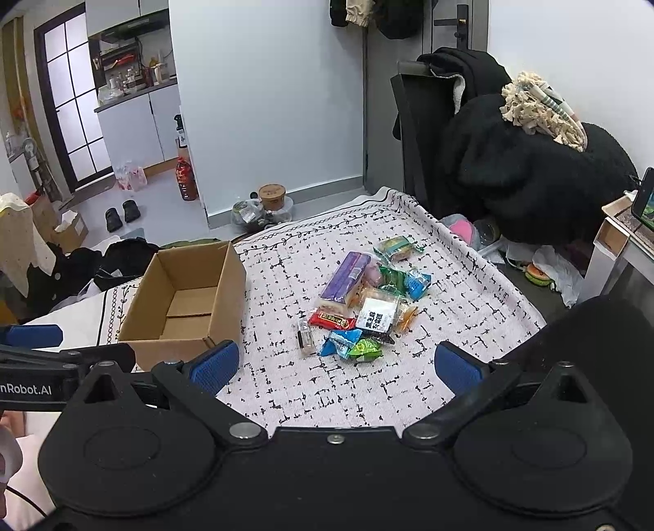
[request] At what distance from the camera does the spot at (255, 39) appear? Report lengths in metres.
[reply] The spot at (255, 39) is at a depth of 1.037 m.
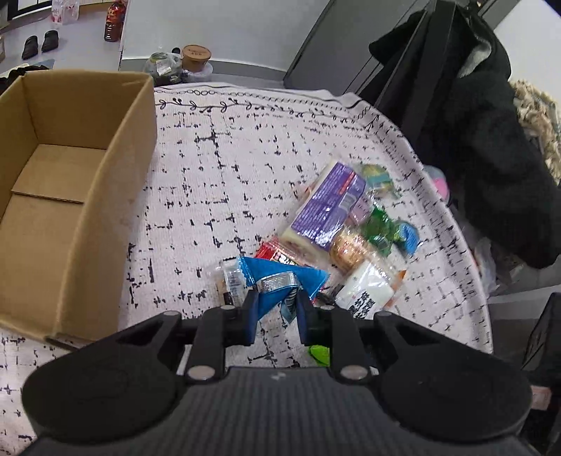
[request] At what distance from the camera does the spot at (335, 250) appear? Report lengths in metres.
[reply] The spot at (335, 250) is at a depth of 0.253 m.
